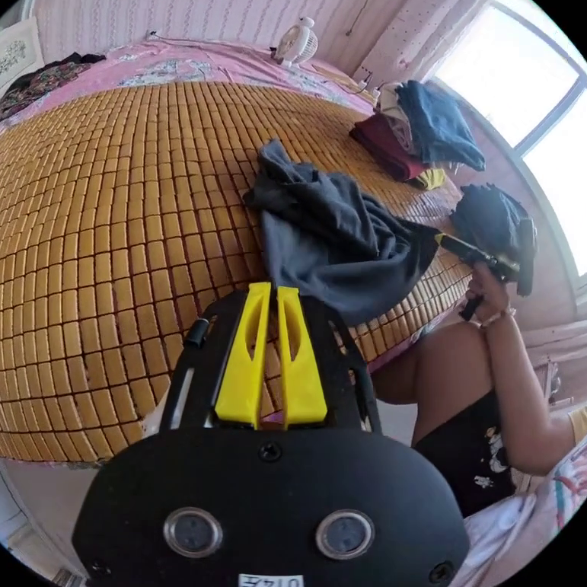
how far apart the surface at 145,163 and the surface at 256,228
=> 254 mm.
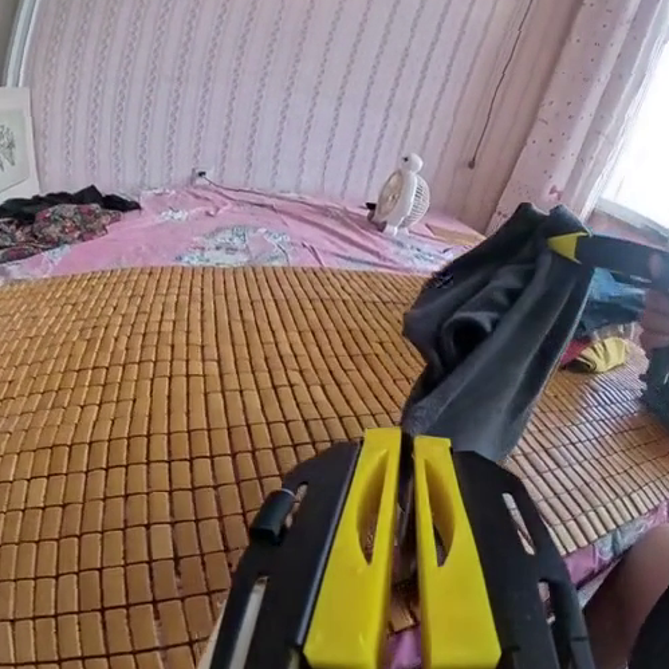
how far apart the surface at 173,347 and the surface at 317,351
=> 256 mm.
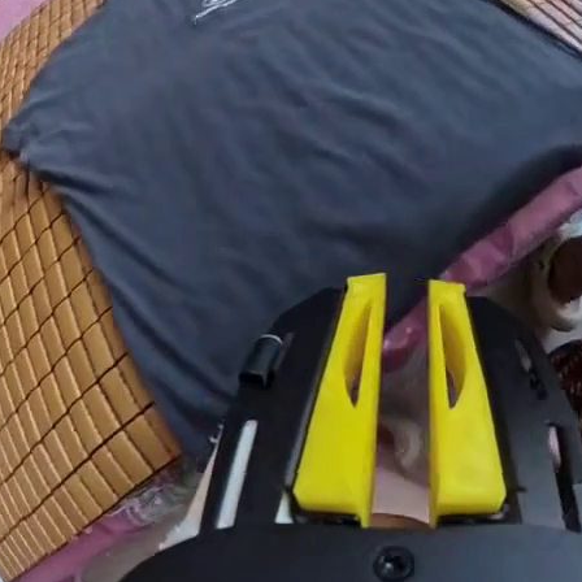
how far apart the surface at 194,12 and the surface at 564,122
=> 462 mm.
